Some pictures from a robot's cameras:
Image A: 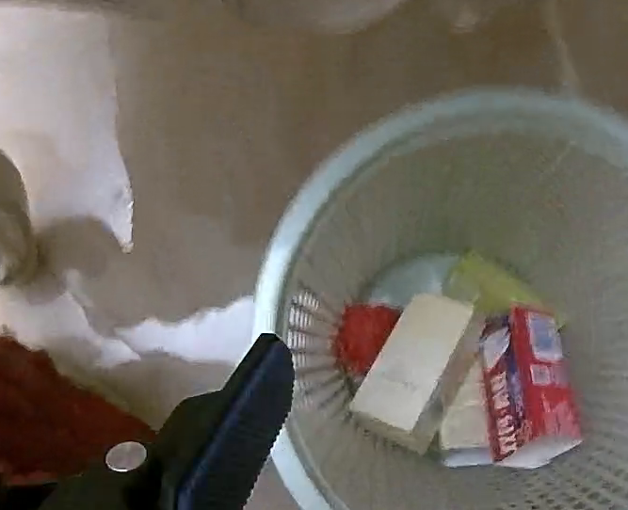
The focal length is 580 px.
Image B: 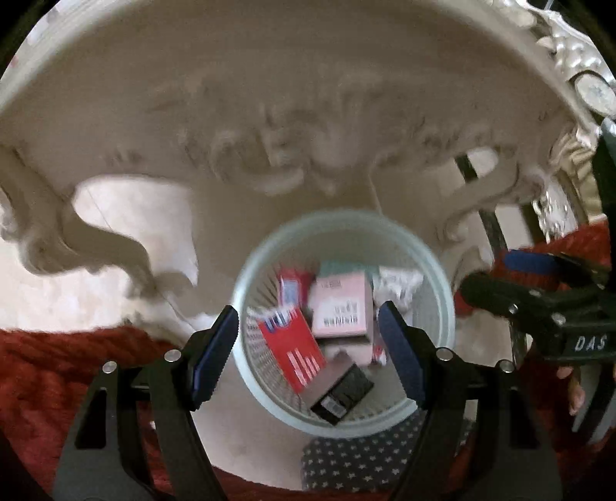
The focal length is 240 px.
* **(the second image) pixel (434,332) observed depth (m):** 0.252
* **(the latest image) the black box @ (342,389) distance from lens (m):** 0.198
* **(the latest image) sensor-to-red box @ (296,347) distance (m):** 0.235
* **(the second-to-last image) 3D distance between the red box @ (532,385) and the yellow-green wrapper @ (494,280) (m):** 0.098
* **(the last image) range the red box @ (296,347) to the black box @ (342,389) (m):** 0.066
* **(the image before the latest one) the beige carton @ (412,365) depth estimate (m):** 0.383
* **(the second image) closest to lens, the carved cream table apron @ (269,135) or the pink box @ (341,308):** carved cream table apron
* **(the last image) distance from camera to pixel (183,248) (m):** 0.473
